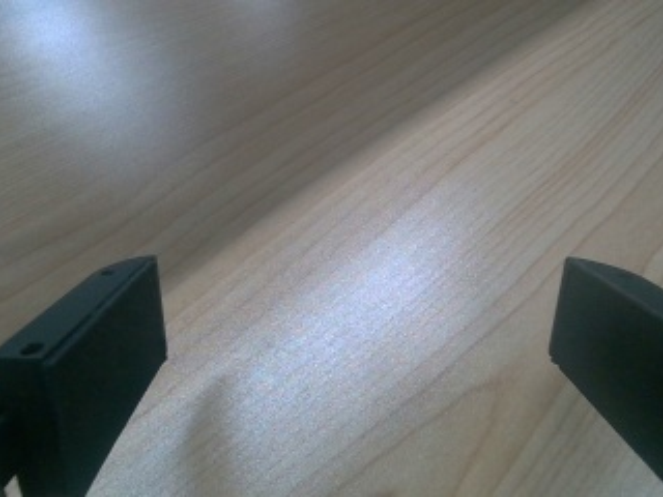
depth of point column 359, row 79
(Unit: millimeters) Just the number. 194
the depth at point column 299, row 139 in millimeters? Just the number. 173
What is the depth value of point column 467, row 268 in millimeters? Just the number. 139
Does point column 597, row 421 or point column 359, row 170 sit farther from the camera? point column 359, row 170
